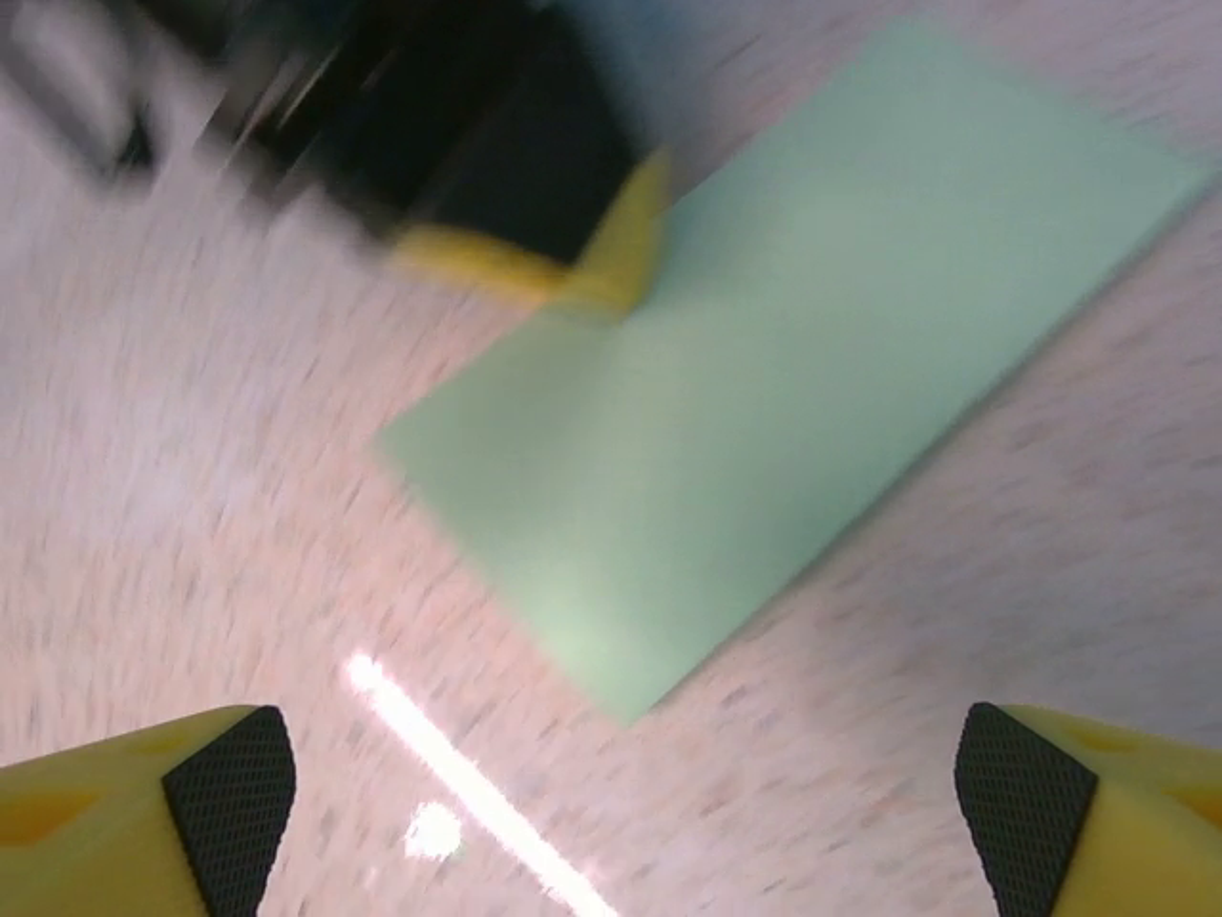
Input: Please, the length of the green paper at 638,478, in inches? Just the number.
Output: 7.8
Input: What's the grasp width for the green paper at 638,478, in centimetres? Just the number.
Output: 9.8
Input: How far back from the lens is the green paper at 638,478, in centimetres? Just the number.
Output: 20.6
